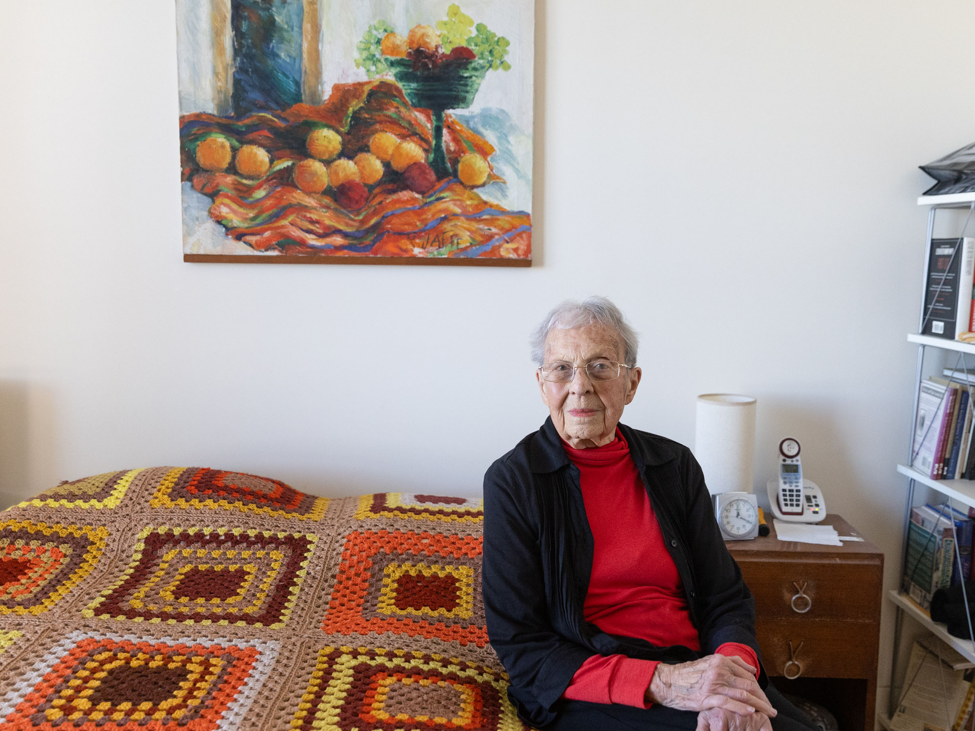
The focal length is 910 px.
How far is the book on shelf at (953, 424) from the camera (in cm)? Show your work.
Edge pixels: (963, 385), (951, 479)
True span across the view ≈ 25.6 cm
Apparent span = √((963 − 951)² + (479 − 385)²) = 95 px
Depth = focal length × true span / apparent span = 910 × 25.6 / 95 = 245.2 cm
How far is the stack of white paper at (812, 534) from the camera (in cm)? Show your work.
Edge pixels: (775, 530), (839, 536)
True span across the view ≈ 16.8 cm
Apparent span = √((839 − 775)² + (536 − 530)²) = 64 px
Depth = focal length × true span / apparent span = 910 × 16.8 / 64 = 238.9 cm
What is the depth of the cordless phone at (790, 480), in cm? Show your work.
Edge pixels: (789, 437), (790, 514)
True span across the view ≈ 21.2 cm
Apparent span = √((790 − 789)² + (514 − 437)²) = 77 px
Depth = focal length × true span / apparent span = 910 × 21.2 / 77 = 250.5 cm
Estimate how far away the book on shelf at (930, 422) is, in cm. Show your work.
Edge pixels: (936, 378), (924, 473)
True span across the view ≈ 26.8 cm
Apparent span = √((936 − 924)² + (473 − 378)²) = 96 px
Depth = focal length × true span / apparent span = 910 × 26.8 / 96 = 254.0 cm
